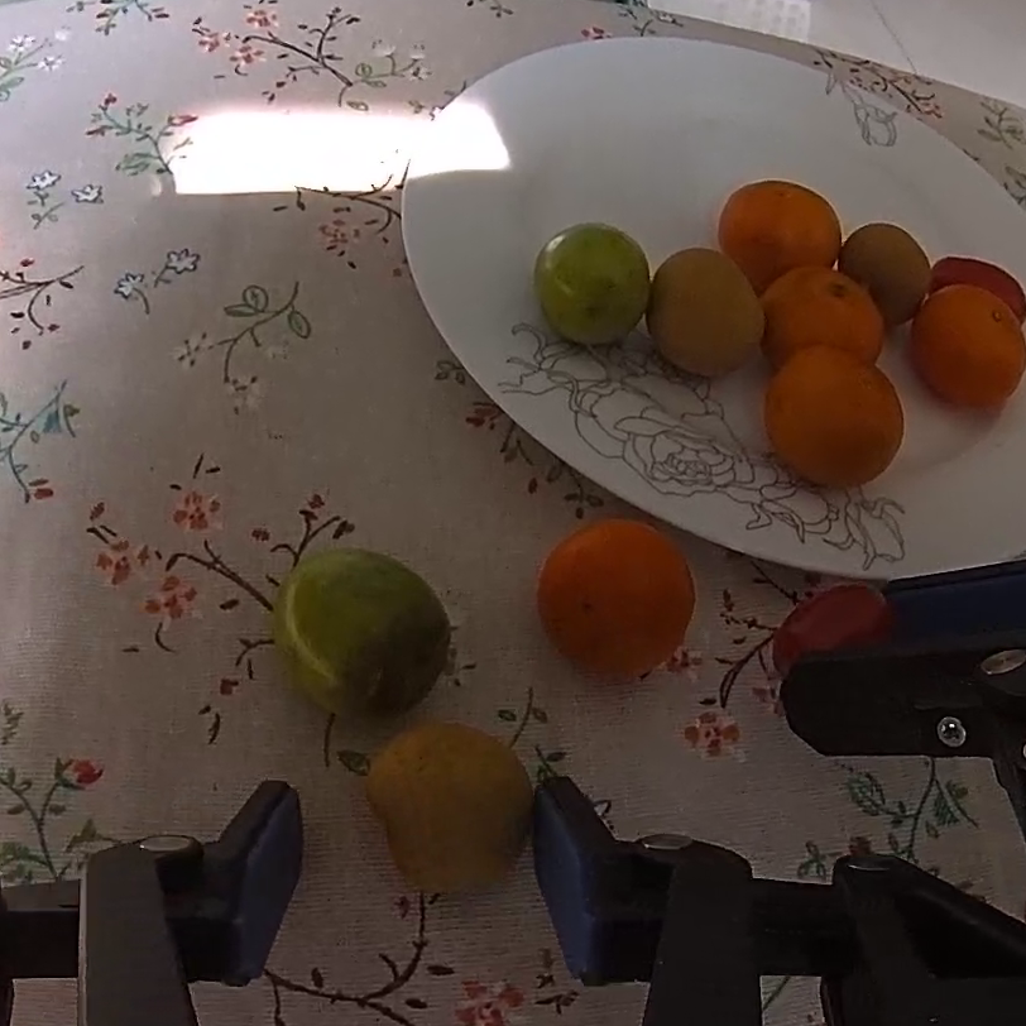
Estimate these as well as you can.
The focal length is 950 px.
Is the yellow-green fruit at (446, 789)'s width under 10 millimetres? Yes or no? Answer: No.
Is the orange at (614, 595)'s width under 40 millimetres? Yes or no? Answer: Yes.
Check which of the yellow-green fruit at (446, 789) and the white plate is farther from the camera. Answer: The white plate, by depth.
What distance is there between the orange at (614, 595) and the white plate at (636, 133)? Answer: That's roughly 168 millimetres.
